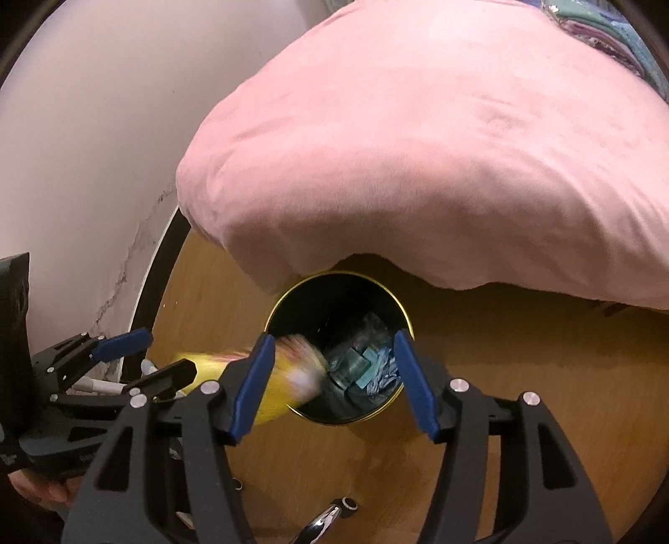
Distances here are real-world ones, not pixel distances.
From the spot at (243,429) to the spot at (473,174) it is 24.3cm.
Seen from the camera, the spot at (238,219) lies at a depth of 30.5cm.
Of the spot at (487,337) and the spot at (394,93), the one nearer the lens is the spot at (394,93).
The depth of the spot at (335,67) is 38.2cm.
The spot at (250,274) is at a depth of 42.5cm.
Between the spot at (243,429) and the spot at (473,174), the more distant from the lens is the spot at (473,174).
